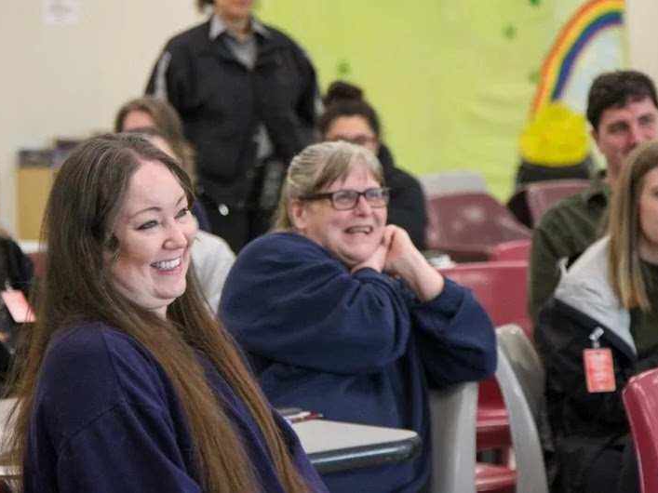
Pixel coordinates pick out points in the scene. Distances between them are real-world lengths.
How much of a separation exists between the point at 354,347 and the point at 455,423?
33cm

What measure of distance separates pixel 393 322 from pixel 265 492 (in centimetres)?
171

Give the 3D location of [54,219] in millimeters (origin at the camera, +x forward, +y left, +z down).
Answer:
(3163, 372, -37)

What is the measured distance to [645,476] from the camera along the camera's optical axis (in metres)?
4.45

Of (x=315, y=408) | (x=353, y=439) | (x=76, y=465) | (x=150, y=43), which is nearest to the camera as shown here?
(x=76, y=465)

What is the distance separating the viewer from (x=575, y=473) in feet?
17.9

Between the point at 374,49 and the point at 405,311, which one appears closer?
the point at 405,311

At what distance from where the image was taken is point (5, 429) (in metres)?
3.22

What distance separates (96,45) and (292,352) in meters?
8.68

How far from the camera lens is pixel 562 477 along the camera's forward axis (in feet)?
18.2

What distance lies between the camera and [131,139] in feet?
10.8

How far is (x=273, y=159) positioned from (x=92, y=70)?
14.5 feet

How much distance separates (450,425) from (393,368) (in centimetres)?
18

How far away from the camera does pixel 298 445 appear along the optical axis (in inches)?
140

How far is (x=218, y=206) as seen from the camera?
354 inches

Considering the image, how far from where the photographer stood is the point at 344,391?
4929mm

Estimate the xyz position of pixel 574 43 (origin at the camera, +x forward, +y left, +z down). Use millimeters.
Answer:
(13799, -1455, -1204)

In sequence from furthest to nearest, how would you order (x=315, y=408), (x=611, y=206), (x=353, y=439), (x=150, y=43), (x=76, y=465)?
(x=150, y=43) > (x=611, y=206) > (x=315, y=408) > (x=353, y=439) > (x=76, y=465)

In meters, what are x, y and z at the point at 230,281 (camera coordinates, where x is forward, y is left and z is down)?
(5.15, 0.22, 0.08)

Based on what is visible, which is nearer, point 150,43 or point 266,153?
point 266,153

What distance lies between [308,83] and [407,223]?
5.87 ft

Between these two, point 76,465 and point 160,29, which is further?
point 160,29

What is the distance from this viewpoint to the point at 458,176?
40.0 feet
